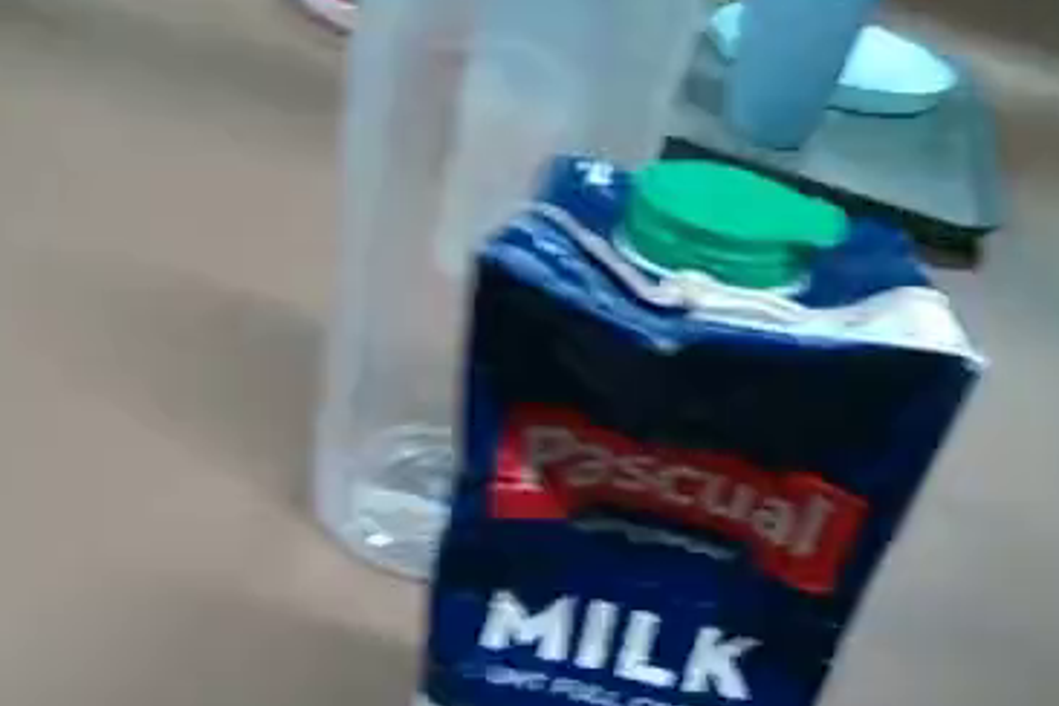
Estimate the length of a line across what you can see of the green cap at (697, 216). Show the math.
Actual size ~ 3.3 cm
Endpoints: (625, 198), (824, 248)
Size in the image = sqrt((824 - 625)**2 + (248 - 198)**2) = 205 px
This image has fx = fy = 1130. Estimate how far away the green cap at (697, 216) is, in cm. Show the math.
Depth = focal length * actual size / size in the image = 1130 * 3.3 / 205 = 18.2 cm
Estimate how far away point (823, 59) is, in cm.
67.2
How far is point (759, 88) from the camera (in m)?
0.696
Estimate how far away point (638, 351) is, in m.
0.151
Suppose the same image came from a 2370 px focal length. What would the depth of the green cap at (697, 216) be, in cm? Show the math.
Depth = focal length * actual size / size in the image = 2370 * 3.3 / 205 = 38.2 cm
